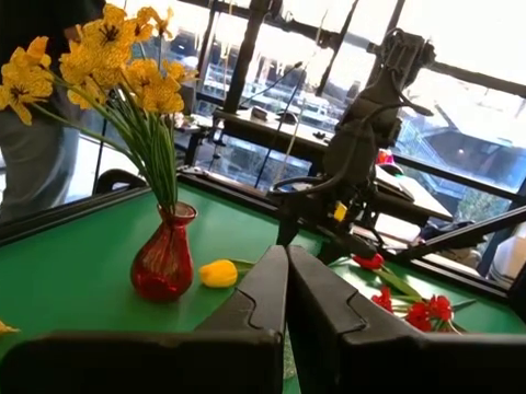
How far across, left or right, is the yellow tulip at (218,273) from the jaws? Report lengths in cm.
My estimate is 5 cm left.

From the end effector's own viewpoint, up or down to point at the yellow tulip at (218,273)?
Shift down, then it points at the yellow tulip at (218,273).

